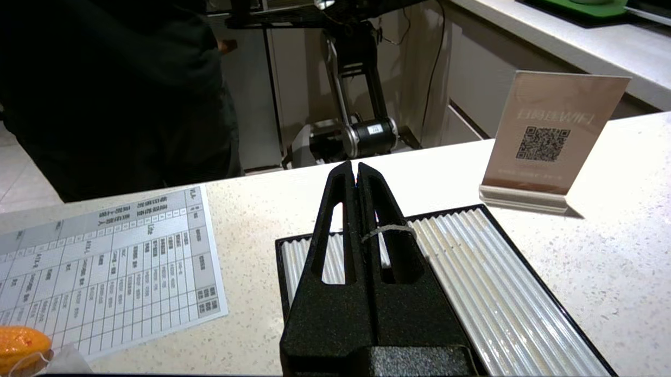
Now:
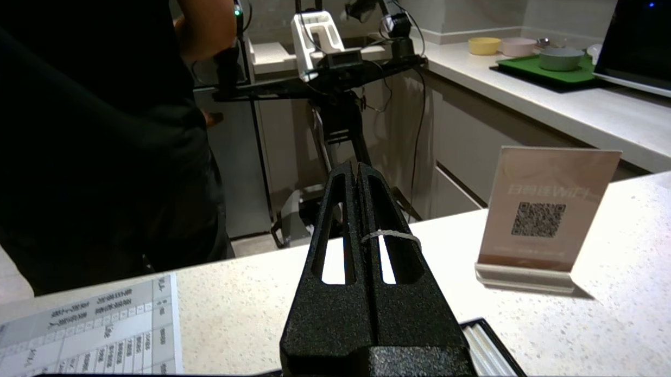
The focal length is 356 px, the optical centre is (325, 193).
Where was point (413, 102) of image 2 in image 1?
[431, 36]
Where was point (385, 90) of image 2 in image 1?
[403, 22]
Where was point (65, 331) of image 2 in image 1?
[113, 228]
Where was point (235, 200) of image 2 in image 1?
[246, 133]
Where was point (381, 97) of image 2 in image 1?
[398, 29]
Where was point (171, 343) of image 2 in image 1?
[206, 240]
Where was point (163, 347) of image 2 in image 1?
[200, 243]
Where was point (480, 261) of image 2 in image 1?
[484, 183]
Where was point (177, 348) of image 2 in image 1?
[211, 244]
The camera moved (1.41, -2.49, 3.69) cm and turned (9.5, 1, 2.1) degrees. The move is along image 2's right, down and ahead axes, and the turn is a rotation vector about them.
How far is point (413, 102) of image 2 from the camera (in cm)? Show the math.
Same point in image 1: (431, 36)
Lens distortion: small
With the camera's turn undone = (431, 36) rotated by (-9.5, -1, -2.1) degrees = (414, 99)
Disparity in y = 99 - 102 = -3 px, too small to triangulate
Estimated depth ~ 149.7 cm
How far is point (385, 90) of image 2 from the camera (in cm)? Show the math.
Same point in image 1: (403, 22)
Lens distortion: small
With the camera's turn undone = (403, 22) rotated by (-9.5, -1, -2.1) degrees = (387, 88)
Disparity in x = 387 - 385 = 2 px, too small to triangulate
Estimated depth ~ 162.0 cm
